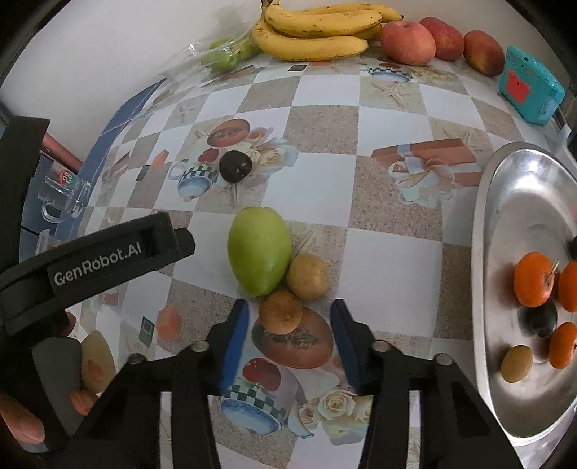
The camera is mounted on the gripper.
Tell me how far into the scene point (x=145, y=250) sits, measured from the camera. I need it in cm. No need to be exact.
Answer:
7
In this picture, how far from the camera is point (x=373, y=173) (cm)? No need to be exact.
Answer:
15
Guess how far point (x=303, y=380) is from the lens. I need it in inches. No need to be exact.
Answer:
5
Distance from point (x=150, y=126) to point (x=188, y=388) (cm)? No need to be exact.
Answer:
38
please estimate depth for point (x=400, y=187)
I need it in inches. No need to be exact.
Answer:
5
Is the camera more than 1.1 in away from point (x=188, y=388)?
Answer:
yes
